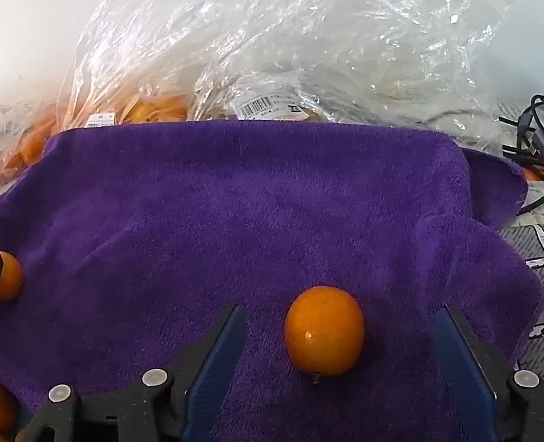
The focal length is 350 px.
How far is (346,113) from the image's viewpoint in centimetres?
23.2

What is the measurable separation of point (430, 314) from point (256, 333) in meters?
0.078

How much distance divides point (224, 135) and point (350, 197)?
9.9 cm

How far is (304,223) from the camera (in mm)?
196

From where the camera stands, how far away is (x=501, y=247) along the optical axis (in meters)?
0.116

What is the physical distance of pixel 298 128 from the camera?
21.9cm

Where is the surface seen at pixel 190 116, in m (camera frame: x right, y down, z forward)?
(-0.070, -0.085, 0.273)

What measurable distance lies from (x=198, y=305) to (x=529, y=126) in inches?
12.13

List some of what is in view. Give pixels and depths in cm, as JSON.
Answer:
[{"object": "purple towel", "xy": [219, 231], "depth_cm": 20.3}]

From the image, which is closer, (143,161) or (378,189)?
(378,189)

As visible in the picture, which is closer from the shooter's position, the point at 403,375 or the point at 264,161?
the point at 403,375

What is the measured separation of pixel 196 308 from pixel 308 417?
0.250ft

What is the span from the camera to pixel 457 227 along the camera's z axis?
13.4 centimetres

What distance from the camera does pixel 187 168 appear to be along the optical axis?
253mm

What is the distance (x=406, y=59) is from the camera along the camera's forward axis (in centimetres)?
25.6

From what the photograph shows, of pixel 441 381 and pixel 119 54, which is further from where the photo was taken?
pixel 119 54

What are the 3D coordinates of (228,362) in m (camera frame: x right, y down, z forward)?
(-0.014, 0.040, 0.095)

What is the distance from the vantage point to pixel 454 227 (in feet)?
0.444
